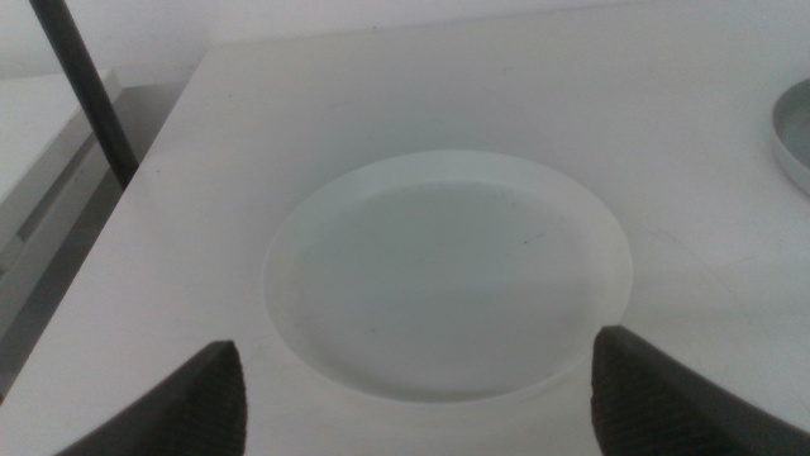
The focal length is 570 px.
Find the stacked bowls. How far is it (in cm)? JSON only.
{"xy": [795, 126], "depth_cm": 38.6}
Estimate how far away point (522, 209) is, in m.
0.343
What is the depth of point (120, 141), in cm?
41.5
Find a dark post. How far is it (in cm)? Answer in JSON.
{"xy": [85, 88], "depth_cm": 38.7}
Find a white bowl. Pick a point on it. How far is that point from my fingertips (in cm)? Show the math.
Where the fingertips would meet: at (423, 377), depth ≈ 11.9 cm
White bowl: at (449, 274), depth ≈ 30.6 cm
Ahead = object depth - fingertip depth = 30.6 - 11.9 = 18.7 cm
Right of the fingertips ≈ 2.0 cm
Down from the fingertips ≈ -0.6 cm
Distance = sqrt(ahead^2 + right^2 + down^2) = sqrt(18.7^2 + 2.0^2 + (-0.6)^2) = 18.8 cm
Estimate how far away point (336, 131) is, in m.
0.449
